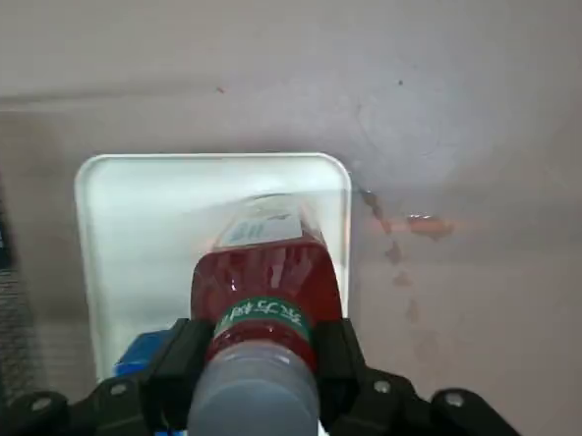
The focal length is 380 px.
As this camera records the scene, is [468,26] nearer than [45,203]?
Yes

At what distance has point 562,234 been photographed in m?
0.38

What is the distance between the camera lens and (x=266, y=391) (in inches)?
3.90

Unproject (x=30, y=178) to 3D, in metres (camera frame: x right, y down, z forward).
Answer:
(-0.261, -0.040, 0.376)

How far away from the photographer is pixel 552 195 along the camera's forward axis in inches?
14.77

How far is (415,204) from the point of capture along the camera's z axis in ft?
1.24

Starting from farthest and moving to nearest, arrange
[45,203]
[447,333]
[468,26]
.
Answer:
[447,333], [45,203], [468,26]

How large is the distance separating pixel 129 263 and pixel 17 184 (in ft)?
0.45

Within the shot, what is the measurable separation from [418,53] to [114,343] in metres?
0.43

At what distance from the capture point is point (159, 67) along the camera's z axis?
1.163 ft

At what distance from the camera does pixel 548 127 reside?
0.36 meters

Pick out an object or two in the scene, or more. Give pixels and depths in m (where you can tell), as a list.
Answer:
- tray (143, 234): 0.385 m
- bottle (262, 283)

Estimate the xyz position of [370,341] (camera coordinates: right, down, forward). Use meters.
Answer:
(0.085, 0.132, 0.408)

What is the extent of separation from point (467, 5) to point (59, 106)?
39.3cm

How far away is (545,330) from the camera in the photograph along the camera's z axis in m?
0.40

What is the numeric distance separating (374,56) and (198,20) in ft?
0.54

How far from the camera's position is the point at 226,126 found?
365 mm

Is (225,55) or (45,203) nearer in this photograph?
(225,55)
